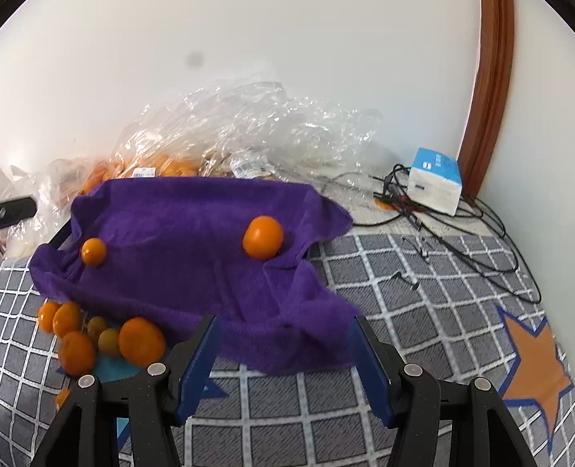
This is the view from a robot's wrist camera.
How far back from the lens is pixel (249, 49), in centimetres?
approx. 35.1 cm
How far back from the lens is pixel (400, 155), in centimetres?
approx. 47.6 cm
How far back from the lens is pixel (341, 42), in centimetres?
approx. 34.8 cm
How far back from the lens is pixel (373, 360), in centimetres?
approx. 7.6 cm
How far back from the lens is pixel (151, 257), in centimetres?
approx. 25.2 cm
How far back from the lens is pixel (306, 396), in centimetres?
approx. 15.7 cm
